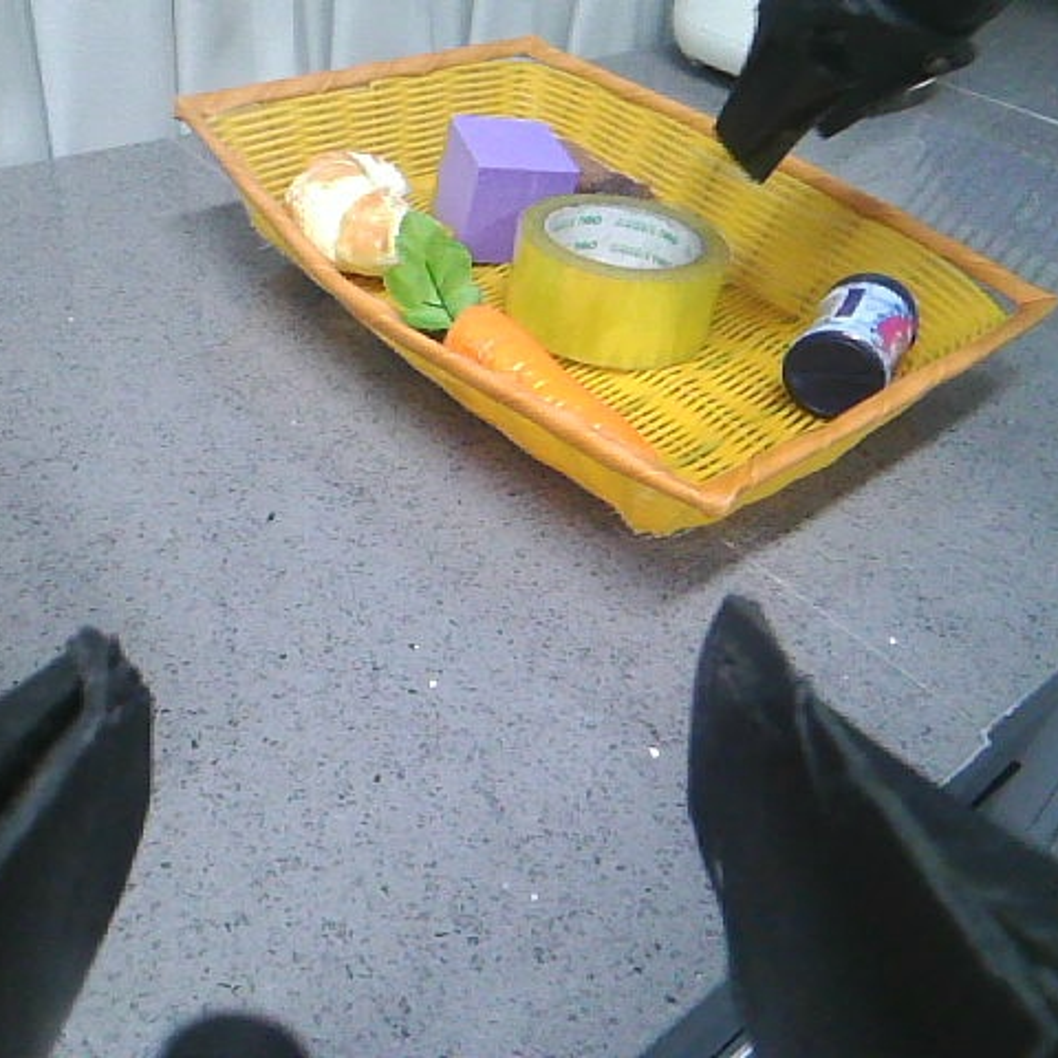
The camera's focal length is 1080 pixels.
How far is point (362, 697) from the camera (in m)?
0.382
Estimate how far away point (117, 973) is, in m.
0.299
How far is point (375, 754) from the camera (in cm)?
36.3
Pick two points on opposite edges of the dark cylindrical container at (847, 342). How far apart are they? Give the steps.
Actual size ~ 8.2 cm
Edges: (807, 411), (897, 282)
Apparent size = sqrt((897 - 807)**2 + (411 - 282)**2) = 157 px
